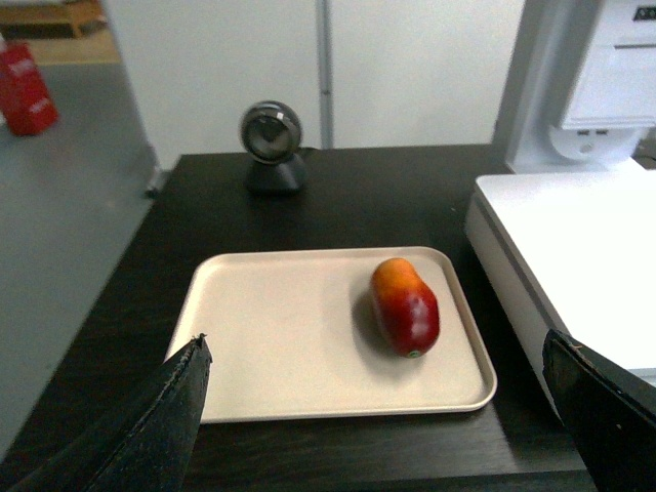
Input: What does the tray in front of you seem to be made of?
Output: It seems to be made of smooth plastic.
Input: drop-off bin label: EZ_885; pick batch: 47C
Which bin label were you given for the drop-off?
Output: EZ_885
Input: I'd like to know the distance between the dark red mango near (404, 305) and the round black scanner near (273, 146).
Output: Around 34.4 centimeters
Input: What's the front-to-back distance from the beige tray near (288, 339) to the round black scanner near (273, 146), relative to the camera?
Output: Around 18.7 centimeters
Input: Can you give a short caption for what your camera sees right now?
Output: A red and orange fruit rests on a shallow tray on a dark counter, between two black gripper fingers.
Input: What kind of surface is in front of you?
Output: A dark, black countertop
